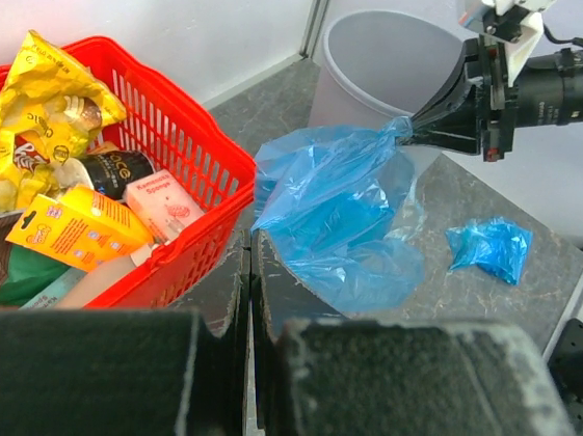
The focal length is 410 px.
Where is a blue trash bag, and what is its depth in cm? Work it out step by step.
Pixel: (494, 244)
Endpoints: (447, 237), (526, 255)
Span in pixels = √((526 - 447)² + (255 - 237)²) = 81 px
Actual span ≈ 13.4 cm
Depth = focal length × actual span / span in pixels = 410 × 13.4 / 81 = 67.8 cm
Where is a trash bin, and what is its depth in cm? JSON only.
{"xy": [390, 59], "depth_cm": 67.0}
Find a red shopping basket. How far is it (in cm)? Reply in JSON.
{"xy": [165, 125], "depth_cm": 53.1}
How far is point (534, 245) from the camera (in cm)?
74.0
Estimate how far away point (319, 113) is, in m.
0.607
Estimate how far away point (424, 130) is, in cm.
38.9
